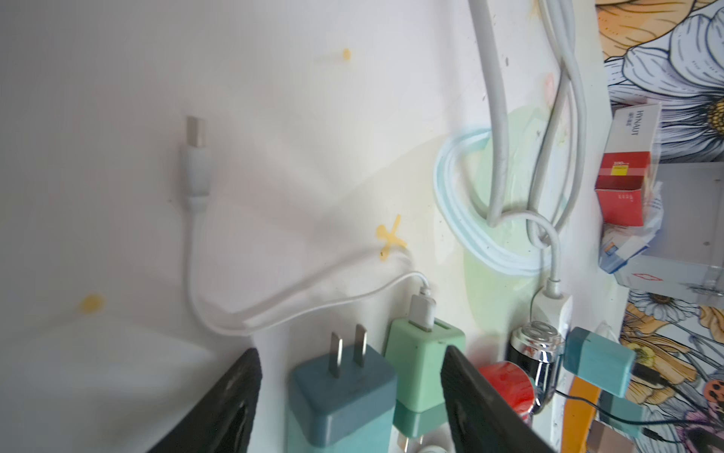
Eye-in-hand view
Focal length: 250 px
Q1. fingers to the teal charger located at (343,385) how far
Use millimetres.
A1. 11

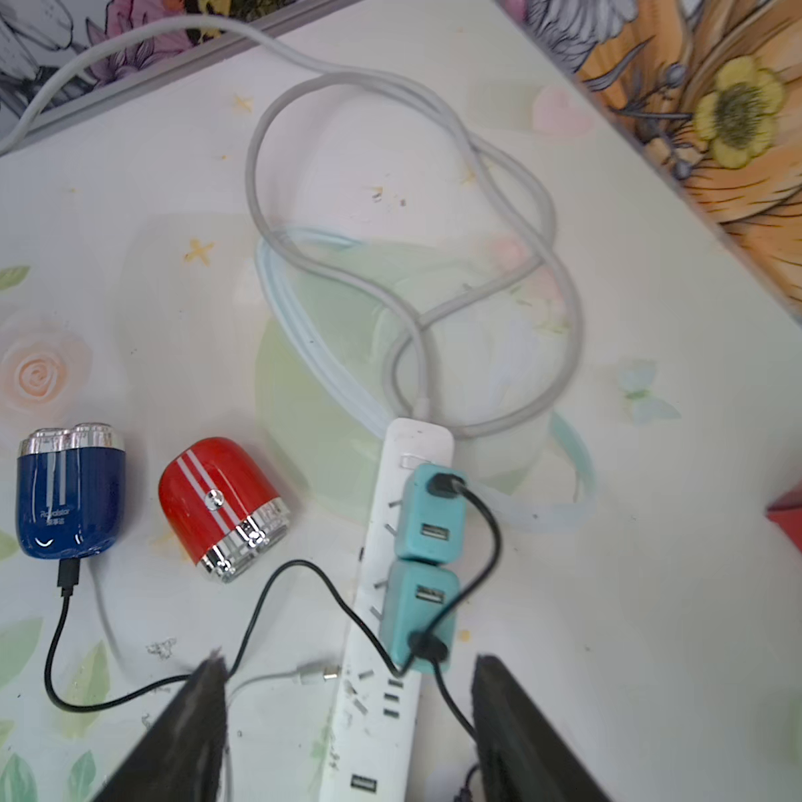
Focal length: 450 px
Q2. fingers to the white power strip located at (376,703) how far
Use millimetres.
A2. 148

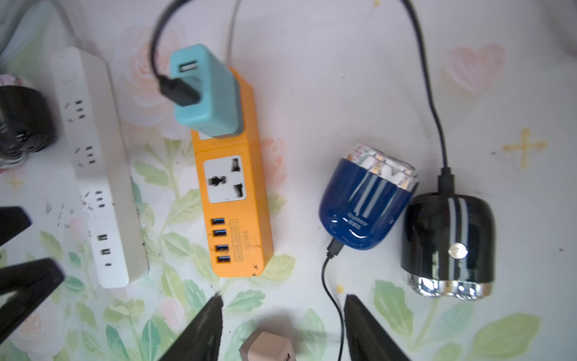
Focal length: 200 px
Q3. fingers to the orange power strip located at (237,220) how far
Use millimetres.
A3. 89

